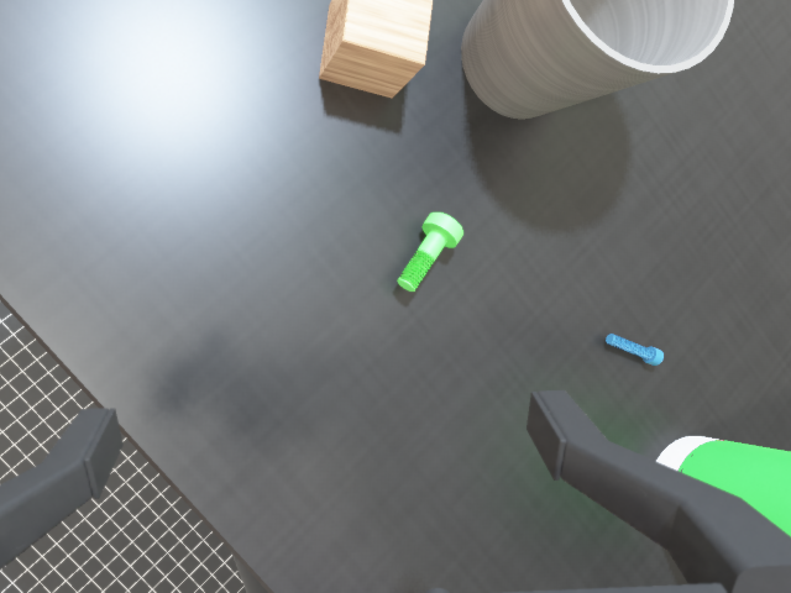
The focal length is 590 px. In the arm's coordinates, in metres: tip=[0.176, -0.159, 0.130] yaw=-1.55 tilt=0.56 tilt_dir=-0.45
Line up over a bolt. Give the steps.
Bolt: pixel (430, 246)
Going straight down, the gripper lands at: (254, 386)
Offset right in the image ≈ 0.083 m
Offset up in the image ≈ 0.061 m
Image right, in the arm's axes = (cos(yaw), sin(yaw)) = (cos(-1.55), sin(-1.55)) = (0.021, -1.000)
Image up, in the arm's axes = (-sin(yaw), cos(yaw)) = (1.000, 0.021)
Move = offset right × image right + offset up × image up = 0.083 × (0.021, -1.000) + 0.061 × (1.000, 0.021) = (0.063, -0.082) m
Target = tip + move = (0.176, -0.159) + (0.063, -0.082) = (0.239, -0.241) m
Length of the move = √(0.063² + (-0.082)²) = 0.103 m
Lined up before the move (within 0.02 m)? 0.103 ≥ 0.02, so no
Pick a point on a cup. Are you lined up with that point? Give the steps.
Cup: pixel (567, 59)
Going straight down, the gripper lands at: (254, 386)
Offset right in the image ≈ 0.121 m
Offset up in the image ≈ 0.130 m
Image right, in the arm's axes = (cos(yaw), sin(yaw)) = (cos(-1.55), sin(-1.55)) = (0.021, -1.000)
Image up, in the arm's axes = (-sin(yaw), cos(yaw)) = (1.000, 0.021)
Move = offset right × image right + offset up × image up = 0.121 × (0.021, -1.000) + 0.130 × (1.000, 0.021) = (0.133, -0.118) m
Target = tip + move = (0.176, -0.159) + (0.133, -0.118) = (0.309, -0.277) m
Length of the move = √(0.133² + (-0.118)²) = 0.178 m
Lined up (within 0.02 m)? 0.178 ≥ 0.02, so no
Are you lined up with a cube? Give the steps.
Cube: pixel (375, 43)
Going straight down, the gripper lands at: (254, 386)
Offset right in the image ≈ 0.050 m
Offset up in the image ≈ 0.145 m
Image right, in the arm's axes = (cos(yaw), sin(yaw)) = (cos(-1.55), sin(-1.55)) = (0.021, -1.000)
Image up, in the arm's axes = (-sin(yaw), cos(yaw)) = (1.000, 0.021)
Move = offset right × image right + offset up × image up = 0.050 × (0.021, -1.000) + 0.145 × (1.000, 0.021) = (0.146, -0.047) m
Target = tip + move = (0.176, -0.159) + (0.146, -0.047) = (0.322, -0.206) m
Length of the move = √(0.146² + (-0.047)²) = 0.153 m
Lined up (within 0.02 m)? 0.153 ≥ 0.02, so no
